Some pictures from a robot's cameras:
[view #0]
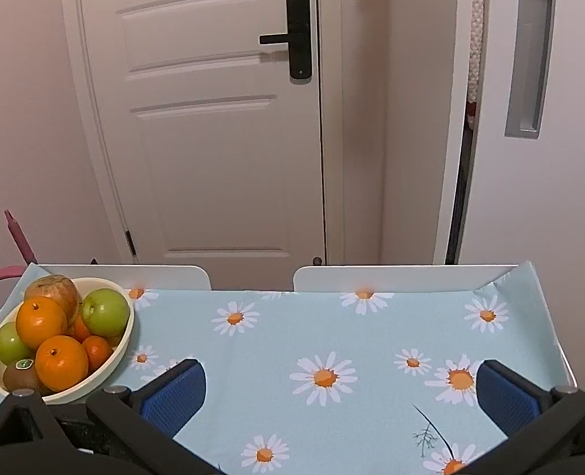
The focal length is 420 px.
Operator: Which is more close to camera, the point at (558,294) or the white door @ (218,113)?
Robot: The point at (558,294).
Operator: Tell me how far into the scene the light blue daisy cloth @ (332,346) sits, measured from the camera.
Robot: Approx. 43.1 centimeters.
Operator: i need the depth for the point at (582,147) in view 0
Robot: Approx. 43.7 centimeters.
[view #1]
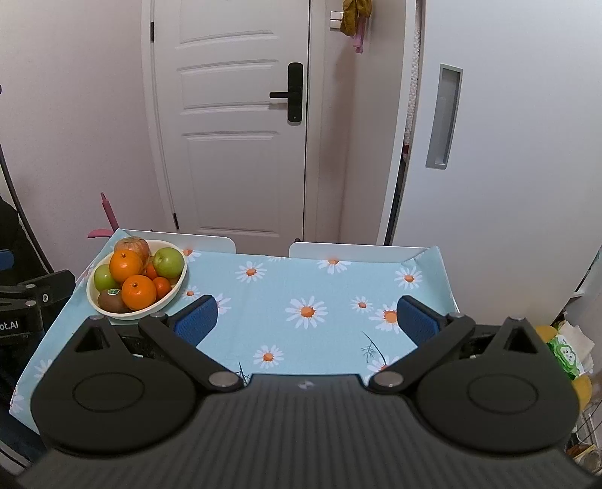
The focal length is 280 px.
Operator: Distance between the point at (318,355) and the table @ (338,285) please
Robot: Approx. 14.6 centimeters.
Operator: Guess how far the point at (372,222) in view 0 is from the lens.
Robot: Approx. 145.5 centimeters.
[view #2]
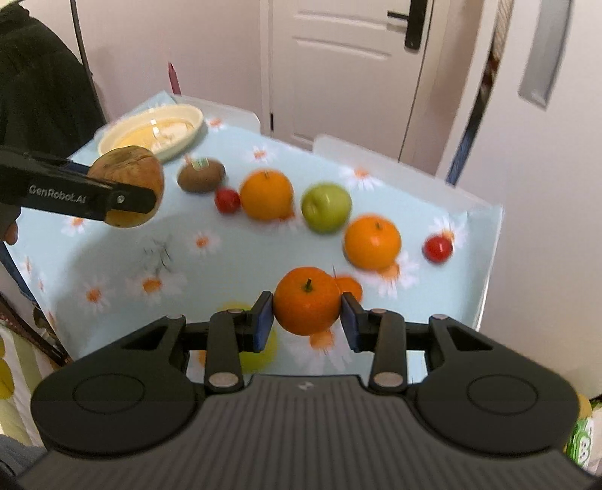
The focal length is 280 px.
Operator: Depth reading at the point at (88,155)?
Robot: Approx. 40.8 centimeters.
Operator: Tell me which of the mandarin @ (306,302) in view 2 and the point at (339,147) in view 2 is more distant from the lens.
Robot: The point at (339,147) in view 2.
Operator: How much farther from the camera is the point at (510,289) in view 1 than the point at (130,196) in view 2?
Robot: 51.6 centimeters.
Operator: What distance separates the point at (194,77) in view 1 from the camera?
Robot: Approx. 111.5 centimeters.
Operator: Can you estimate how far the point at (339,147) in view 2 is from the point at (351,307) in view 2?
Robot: Approx. 31.1 centimeters.
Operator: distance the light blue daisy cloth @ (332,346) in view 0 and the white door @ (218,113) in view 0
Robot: Approx. 103.9 centimeters.
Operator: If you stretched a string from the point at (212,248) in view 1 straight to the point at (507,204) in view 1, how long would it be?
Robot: Approx. 65.5 centimeters.
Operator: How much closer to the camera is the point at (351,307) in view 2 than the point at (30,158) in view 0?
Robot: 96.1 centimeters.
